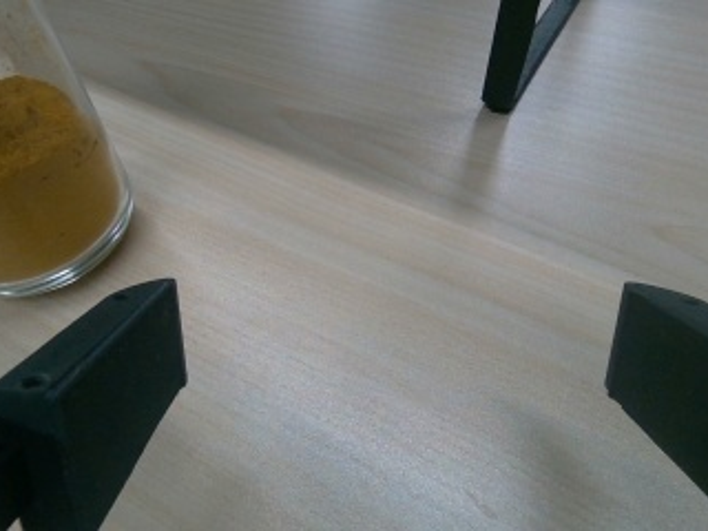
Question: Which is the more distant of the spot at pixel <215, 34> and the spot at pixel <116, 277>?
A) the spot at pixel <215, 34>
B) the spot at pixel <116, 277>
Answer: A

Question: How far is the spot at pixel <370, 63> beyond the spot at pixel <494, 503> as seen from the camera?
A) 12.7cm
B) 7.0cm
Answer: A

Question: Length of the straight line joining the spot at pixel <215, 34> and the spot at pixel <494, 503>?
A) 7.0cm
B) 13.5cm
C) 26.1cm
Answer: C

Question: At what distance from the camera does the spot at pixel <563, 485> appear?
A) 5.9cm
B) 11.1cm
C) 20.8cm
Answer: B

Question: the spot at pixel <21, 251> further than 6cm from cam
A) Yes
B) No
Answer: A

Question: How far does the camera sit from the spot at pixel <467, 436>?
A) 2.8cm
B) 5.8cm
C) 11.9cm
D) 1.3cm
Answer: C

